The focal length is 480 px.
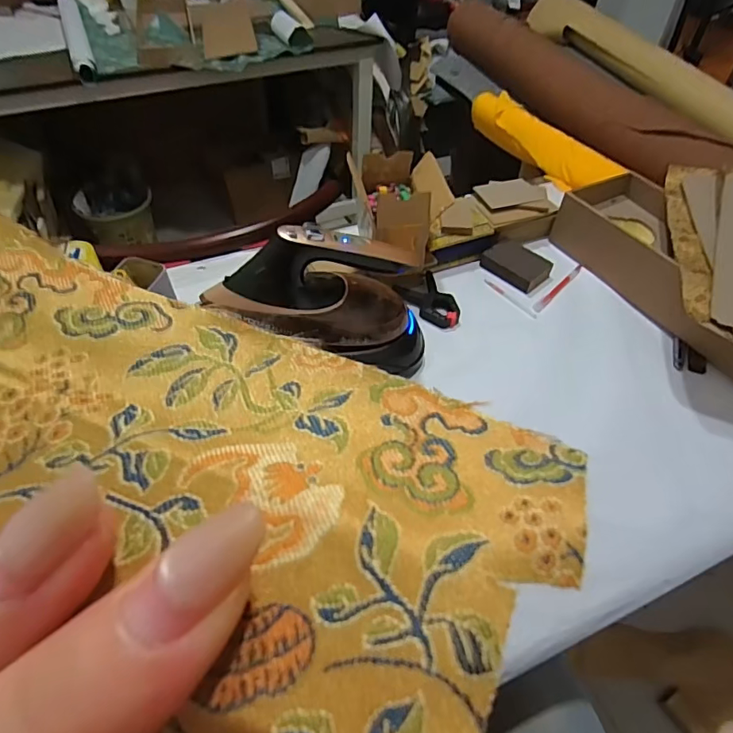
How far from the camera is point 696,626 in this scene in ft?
3.67

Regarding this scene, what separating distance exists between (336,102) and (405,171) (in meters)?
1.32

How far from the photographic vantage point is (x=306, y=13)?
5.279 ft

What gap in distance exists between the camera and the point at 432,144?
2.18m

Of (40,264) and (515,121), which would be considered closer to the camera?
(40,264)

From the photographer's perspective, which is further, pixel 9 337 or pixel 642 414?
pixel 642 414

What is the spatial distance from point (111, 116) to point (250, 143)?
0.57 metres

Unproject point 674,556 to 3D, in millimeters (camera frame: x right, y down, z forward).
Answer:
(336, 207, 512)

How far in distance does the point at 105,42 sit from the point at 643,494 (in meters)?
1.69

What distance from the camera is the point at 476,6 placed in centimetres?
134.8

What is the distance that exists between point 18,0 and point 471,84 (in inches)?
58.76

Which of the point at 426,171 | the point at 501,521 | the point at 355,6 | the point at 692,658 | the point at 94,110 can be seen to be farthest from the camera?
the point at 94,110

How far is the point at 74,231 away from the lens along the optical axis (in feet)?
6.25

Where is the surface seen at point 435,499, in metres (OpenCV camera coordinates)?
(0.011, 0.022, 0.079)

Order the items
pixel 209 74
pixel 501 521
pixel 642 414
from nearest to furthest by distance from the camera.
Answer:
pixel 501 521 → pixel 642 414 → pixel 209 74

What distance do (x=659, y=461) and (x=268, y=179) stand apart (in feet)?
6.26

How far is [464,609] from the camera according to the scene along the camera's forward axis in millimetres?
65

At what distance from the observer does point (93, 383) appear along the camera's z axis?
0.310 feet

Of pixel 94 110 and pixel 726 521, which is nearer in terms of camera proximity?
pixel 726 521

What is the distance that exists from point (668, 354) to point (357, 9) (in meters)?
1.56

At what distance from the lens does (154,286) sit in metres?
0.61

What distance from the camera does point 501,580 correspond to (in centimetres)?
6.8

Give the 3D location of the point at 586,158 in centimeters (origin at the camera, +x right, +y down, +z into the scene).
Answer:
(42.0, -39.5, 94.2)
